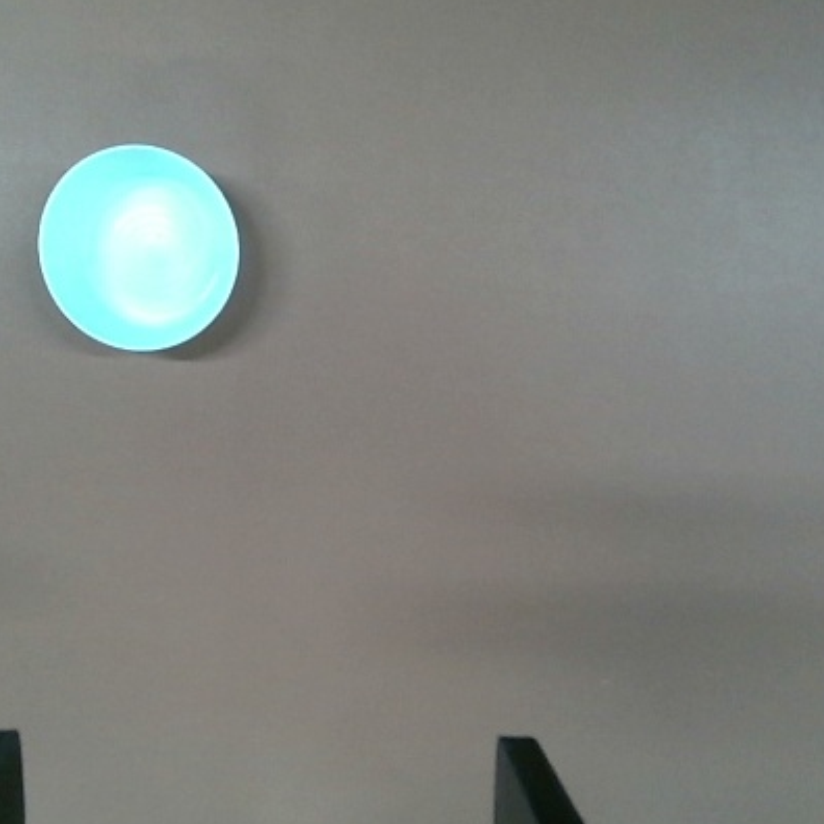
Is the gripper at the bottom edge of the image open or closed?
The gripper is open.
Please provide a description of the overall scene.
The photograph shows a plain grey-brown surface viewed from above, with a light turquoise bowl resting towards the upper left. Two dark gripper fingers are partly visible along the bottom edge. The remainder of the surface is clear apart from soft shadows and faint reflections of light.
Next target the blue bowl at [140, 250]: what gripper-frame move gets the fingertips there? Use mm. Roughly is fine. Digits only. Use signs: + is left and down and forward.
(98, -151, 363)
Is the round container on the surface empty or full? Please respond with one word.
Empty
